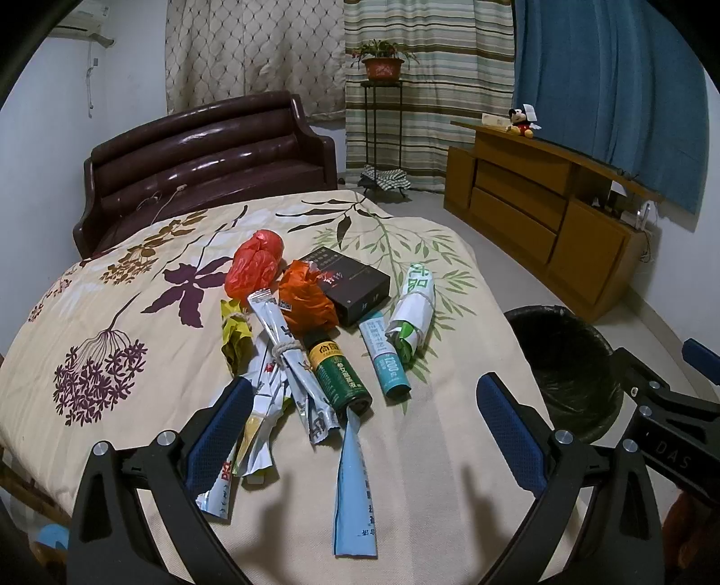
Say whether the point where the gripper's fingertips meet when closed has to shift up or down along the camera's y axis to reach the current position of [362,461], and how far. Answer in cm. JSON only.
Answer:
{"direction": "down", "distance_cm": 5.3}

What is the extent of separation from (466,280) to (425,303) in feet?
0.280

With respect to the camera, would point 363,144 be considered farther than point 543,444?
Yes

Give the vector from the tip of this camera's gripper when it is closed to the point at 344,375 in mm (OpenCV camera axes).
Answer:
(-12, 10, 36)

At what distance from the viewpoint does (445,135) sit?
1.856 m

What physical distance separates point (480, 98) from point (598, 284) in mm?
1630

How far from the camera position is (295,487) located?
0.426ft

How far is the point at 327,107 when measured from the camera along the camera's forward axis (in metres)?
1.976

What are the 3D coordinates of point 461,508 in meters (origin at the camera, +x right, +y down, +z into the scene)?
(0.055, 0.115, 0.116)

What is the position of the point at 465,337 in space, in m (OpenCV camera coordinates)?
(0.083, 0.028, 0.214)

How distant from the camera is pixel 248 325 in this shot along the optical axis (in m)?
0.225

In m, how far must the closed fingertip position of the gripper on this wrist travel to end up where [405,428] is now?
0.058

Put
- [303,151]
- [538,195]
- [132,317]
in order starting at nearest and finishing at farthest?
[132,317] < [538,195] < [303,151]

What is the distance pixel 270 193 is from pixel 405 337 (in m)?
1.749

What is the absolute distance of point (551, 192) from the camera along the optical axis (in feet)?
3.317

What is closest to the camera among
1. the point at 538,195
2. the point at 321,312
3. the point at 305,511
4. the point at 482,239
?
the point at 305,511

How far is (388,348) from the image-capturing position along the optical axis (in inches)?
7.79

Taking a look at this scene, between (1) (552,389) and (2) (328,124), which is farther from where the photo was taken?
(2) (328,124)

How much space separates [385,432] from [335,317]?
0.097 meters

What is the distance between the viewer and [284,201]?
50.8cm

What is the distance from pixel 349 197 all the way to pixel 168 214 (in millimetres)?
1395

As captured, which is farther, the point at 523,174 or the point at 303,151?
the point at 303,151

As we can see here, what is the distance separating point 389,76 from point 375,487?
2.102 metres

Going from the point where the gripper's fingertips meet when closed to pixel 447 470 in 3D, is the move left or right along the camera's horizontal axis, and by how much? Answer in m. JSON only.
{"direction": "right", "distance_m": 0.049}

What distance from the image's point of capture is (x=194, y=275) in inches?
11.47

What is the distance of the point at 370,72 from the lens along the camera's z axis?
141.7cm

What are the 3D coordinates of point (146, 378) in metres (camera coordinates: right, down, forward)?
(-0.189, 0.066, 0.177)
